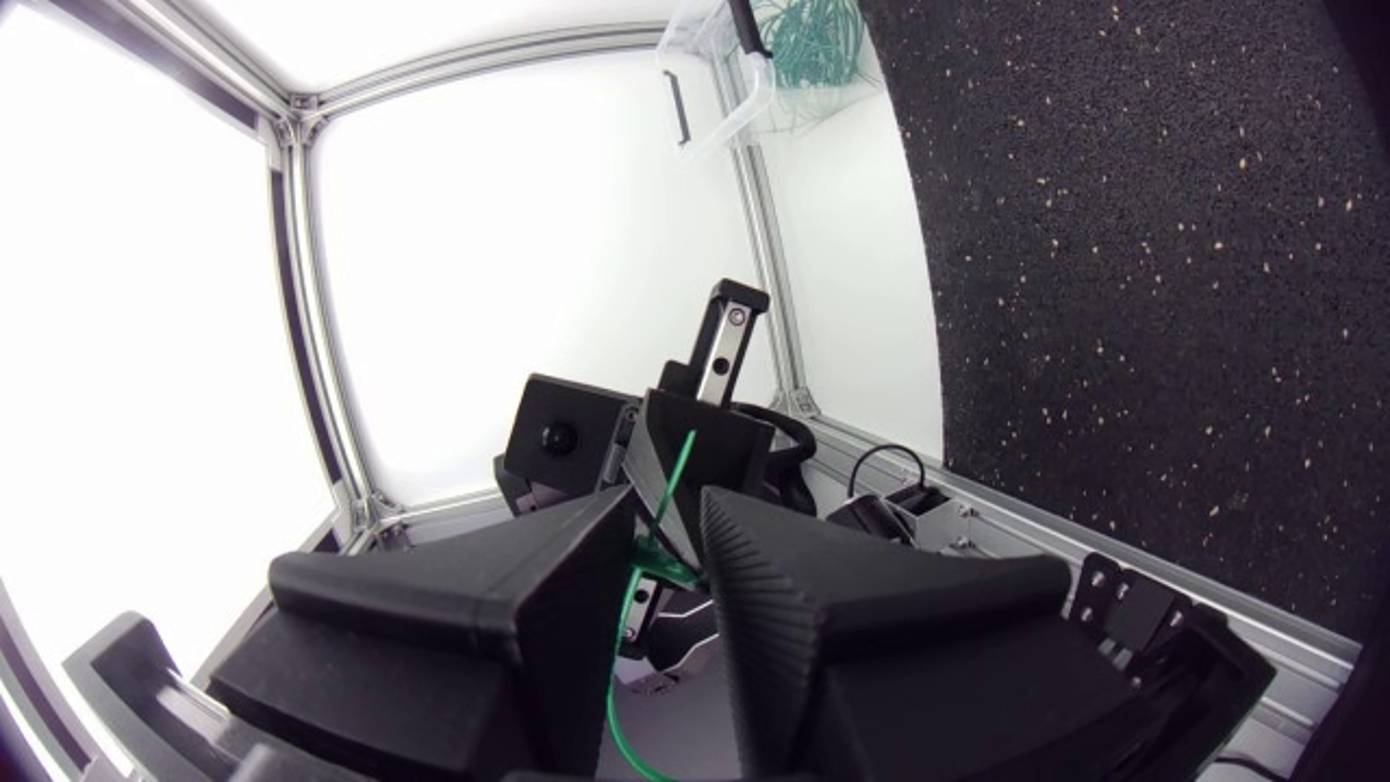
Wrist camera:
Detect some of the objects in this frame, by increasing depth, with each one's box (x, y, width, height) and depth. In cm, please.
green cable bundle: [756, 0, 117, 126], 43.1 cm
clear plastic bin: [656, 0, 226, 156], 72.9 cm

